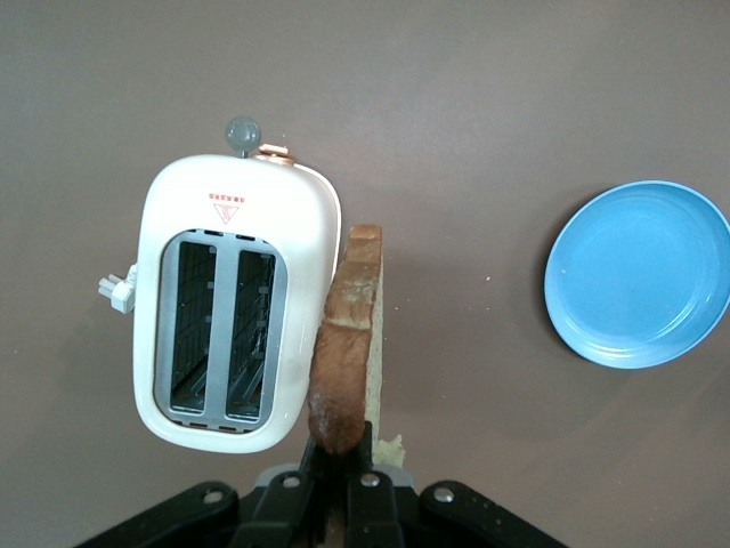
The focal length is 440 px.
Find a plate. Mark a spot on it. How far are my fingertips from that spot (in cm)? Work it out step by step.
Where the fingertips would meet: pixel (341, 446), depth ≈ 16.4 cm
Plate: pixel (637, 273), depth ≈ 47.3 cm
Ahead = object depth − fingertip depth = 47.3 − 16.4 = 30.9 cm
Right of the fingertips ≈ 29.9 cm
Down from the fingertips ≈ -6.8 cm
Distance = √(ahead² + right² + down²) = √(30.9² + 29.9² + (-6.8)²) = 43.5 cm
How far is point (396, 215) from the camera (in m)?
0.461
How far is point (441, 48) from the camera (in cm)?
42.8
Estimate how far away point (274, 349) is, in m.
0.318
